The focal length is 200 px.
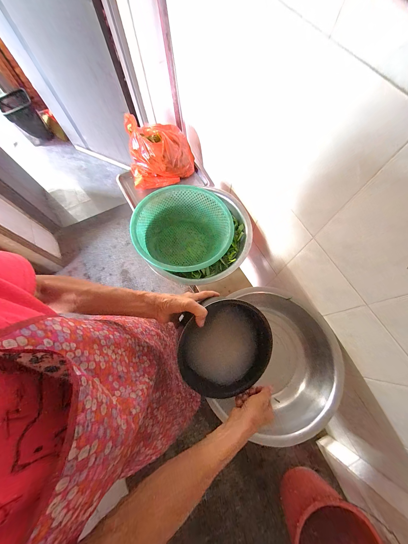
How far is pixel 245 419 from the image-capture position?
361 mm

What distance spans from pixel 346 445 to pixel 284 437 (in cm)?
65.3

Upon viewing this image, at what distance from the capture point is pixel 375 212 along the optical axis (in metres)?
0.366

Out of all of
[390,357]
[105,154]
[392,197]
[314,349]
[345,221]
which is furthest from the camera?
[105,154]

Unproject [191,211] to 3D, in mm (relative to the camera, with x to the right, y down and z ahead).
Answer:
(-50, -247, 807)

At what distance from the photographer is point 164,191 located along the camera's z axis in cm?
75.2

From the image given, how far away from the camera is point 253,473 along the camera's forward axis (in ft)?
3.562

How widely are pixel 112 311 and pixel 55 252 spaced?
4.723ft

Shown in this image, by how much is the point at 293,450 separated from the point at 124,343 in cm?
131.5

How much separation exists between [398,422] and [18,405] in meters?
0.843

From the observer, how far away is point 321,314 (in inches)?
24.89

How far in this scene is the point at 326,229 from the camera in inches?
18.88

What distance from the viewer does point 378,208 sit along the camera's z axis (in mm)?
360

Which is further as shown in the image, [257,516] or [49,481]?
[257,516]

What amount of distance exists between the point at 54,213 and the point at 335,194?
1800mm

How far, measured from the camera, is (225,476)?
1.126 m

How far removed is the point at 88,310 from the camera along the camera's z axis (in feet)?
1.193

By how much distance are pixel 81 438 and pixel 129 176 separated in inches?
42.01

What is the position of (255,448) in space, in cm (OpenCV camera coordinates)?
(29.9, 103.1, 116.0)

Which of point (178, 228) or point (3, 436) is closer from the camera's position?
point (3, 436)

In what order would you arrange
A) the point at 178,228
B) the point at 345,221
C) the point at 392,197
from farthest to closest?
the point at 178,228 → the point at 345,221 → the point at 392,197

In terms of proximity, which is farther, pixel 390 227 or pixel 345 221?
pixel 345 221

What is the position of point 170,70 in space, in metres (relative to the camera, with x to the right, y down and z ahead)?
(-0.140, -0.845, 0.830)
